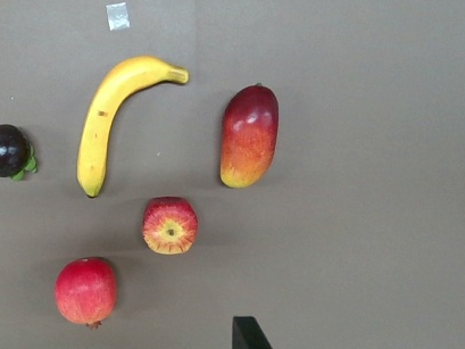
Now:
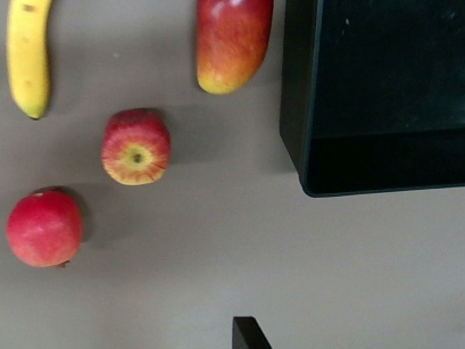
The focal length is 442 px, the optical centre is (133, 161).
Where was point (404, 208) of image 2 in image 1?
[388, 299]
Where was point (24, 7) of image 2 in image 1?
[99, 112]
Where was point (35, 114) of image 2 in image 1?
[93, 192]
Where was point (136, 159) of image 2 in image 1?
[170, 233]
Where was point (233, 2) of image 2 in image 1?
[250, 120]
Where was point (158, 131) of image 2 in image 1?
[189, 211]
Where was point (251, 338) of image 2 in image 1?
on the gripper
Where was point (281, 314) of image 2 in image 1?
out of view
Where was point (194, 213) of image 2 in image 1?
[211, 290]
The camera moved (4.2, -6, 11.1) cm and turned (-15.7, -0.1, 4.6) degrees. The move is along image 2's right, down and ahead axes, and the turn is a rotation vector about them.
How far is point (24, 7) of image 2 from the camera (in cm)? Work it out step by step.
In image 1: (99, 112)
Lens distortion: small
With the camera's turn undone = (99, 112) rotated by (15.7, 0.1, -4.6) degrees = (88, -14)
Shift in x = 88 - 24 = 64 px
Pixels from centre = 88 - 133 = -45 px
Depth = (focal length · move right - pixels from centre · move ahead) / shift = (442 · 4.2 - (-45) · 11.1) / 64 = (1856.4 - (-499.5)) / 64 = 2355.9 / 64 = 36.8 cm
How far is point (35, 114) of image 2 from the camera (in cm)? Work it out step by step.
In image 1: (93, 192)
Lens distortion: small
With the camera's turn undone = (93, 192) rotated by (15.7, 0.1, -4.6) degrees = (91, 73)
Shift in x = 91 - 35 = 56 px
Pixels from centre = 91 - 133 = -42 px
Depth = (focal length · move right - pixels from centre · move ahead) / shift = (442 · 4.2 - (-42) · 11.1) / 56 = (1856.4 - (-466.2)) / 56 = 2322.6 / 56 = 41.5 cm
